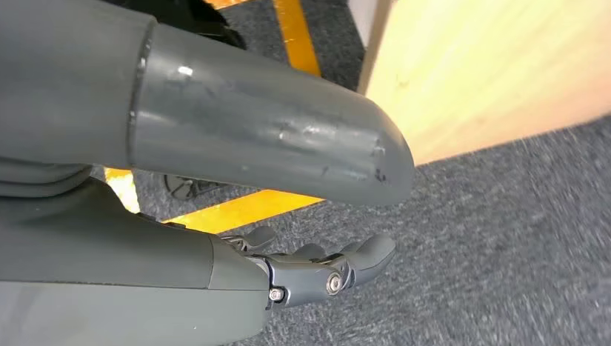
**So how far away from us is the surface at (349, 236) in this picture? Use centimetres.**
68.4cm

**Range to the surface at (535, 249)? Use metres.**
0.656m

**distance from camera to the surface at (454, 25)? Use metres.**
0.193m

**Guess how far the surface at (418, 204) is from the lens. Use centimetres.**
68.7cm

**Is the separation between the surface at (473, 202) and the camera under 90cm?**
yes

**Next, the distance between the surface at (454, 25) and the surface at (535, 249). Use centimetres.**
65.7cm

